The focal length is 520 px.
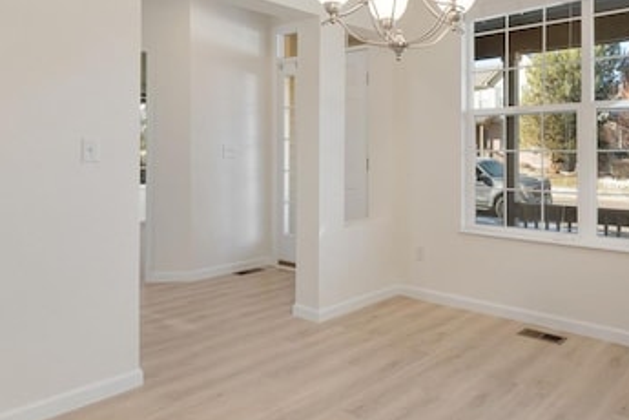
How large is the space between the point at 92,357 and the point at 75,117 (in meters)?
1.21

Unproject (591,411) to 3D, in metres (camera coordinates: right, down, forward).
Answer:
(1.36, 0.99, 2.47)

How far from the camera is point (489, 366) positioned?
3070mm

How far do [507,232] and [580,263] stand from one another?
60cm

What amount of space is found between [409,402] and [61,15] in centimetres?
257

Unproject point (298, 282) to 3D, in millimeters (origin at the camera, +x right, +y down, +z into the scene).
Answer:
(-92, 543, 4225)

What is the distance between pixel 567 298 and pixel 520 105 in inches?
58.0

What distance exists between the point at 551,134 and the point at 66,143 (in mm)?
3064

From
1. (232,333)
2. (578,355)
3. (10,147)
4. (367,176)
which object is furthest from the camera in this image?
(367,176)

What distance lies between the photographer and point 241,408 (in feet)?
9.15

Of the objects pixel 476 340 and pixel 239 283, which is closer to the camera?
pixel 476 340

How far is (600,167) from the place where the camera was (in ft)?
11.0

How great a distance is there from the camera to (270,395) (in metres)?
2.90

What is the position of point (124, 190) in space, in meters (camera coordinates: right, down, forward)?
(-0.98, -0.12, 3.01)

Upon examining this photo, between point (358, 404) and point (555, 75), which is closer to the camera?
point (358, 404)

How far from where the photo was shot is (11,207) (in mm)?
2672

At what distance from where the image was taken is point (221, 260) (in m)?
5.68

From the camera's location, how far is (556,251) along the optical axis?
356 centimetres

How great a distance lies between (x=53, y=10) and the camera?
2.68m

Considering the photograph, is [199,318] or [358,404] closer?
[358,404]

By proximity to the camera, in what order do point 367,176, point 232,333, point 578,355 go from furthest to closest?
point 367,176, point 232,333, point 578,355

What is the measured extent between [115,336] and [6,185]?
0.95 meters

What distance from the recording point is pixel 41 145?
8.93 feet
